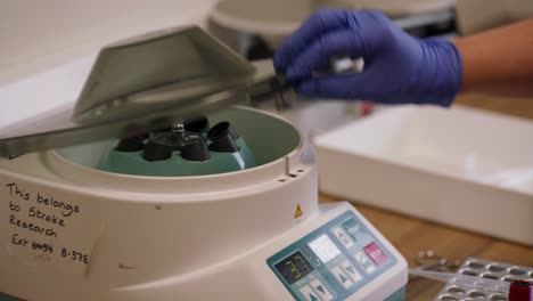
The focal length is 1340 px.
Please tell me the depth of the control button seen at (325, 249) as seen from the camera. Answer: Close to 1169 mm.
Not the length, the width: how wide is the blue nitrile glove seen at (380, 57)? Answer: My estimate is 81 mm.
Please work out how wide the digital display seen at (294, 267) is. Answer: Maybe 28 mm.
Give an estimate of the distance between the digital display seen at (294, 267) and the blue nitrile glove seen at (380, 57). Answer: ~231 mm
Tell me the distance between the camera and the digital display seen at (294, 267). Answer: Its depth is about 1141 mm.
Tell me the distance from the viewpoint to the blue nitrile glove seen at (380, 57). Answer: Maybe 1249 mm.
